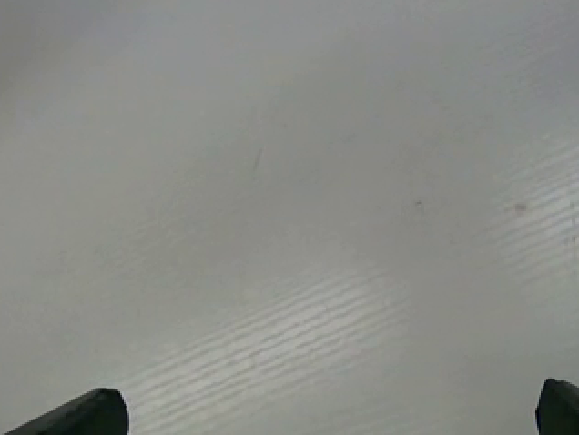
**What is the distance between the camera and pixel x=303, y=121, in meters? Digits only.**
0.349

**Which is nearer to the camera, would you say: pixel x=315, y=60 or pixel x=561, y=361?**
pixel x=561, y=361

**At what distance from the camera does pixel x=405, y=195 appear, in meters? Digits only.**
0.328

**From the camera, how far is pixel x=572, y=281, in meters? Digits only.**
0.299

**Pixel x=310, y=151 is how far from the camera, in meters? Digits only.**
0.346

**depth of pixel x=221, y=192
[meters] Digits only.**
0.358

